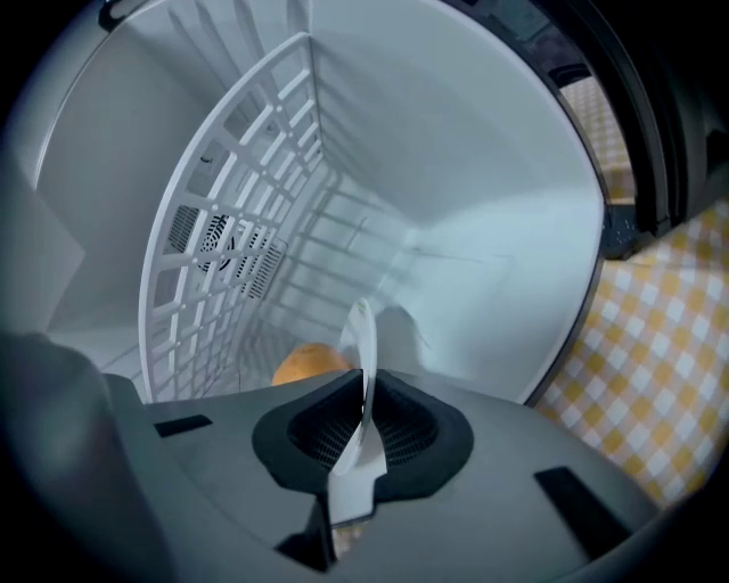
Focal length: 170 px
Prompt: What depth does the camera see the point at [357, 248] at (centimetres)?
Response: 23.3 centimetres.

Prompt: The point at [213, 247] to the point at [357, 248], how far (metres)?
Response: Estimated: 0.205 metres.

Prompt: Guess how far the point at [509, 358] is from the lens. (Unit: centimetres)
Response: About 6.6 centimetres from the camera.

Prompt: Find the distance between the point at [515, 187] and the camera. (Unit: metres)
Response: Looks like 0.079 metres.

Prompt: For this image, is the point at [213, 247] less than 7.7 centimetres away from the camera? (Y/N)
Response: N

